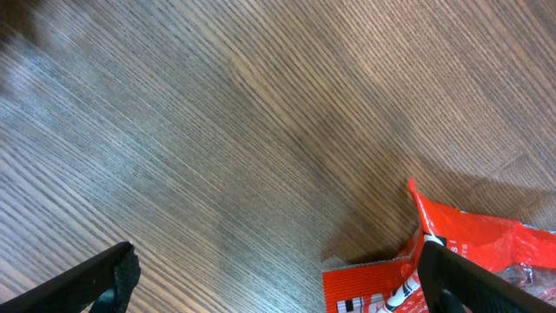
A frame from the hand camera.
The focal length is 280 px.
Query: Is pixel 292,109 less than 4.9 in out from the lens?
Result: No
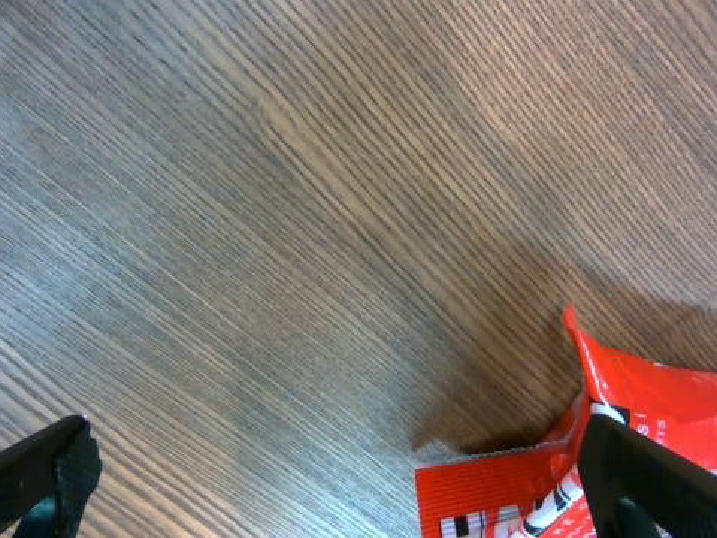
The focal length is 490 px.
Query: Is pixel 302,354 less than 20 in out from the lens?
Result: Yes
